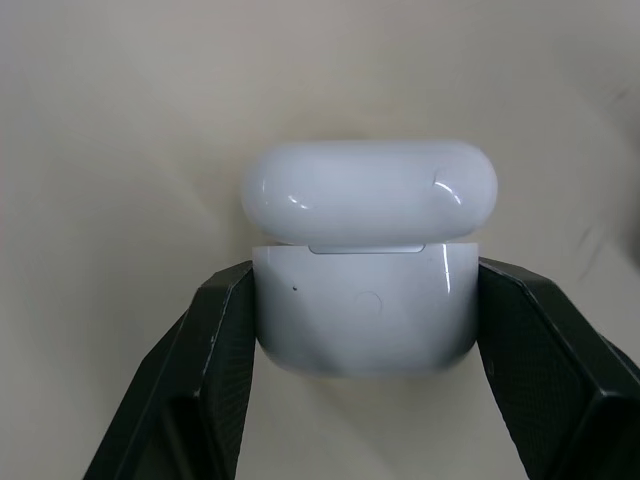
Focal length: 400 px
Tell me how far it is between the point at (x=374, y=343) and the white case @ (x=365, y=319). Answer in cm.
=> approx 0.5 cm
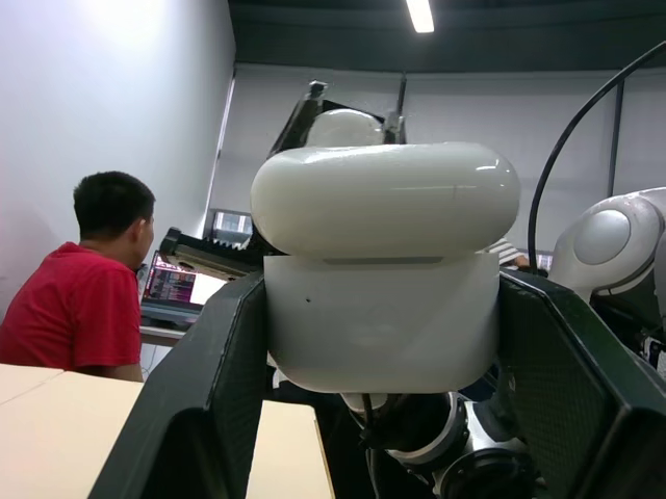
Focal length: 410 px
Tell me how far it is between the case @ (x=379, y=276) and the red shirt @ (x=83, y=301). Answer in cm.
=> approx 99.3 cm
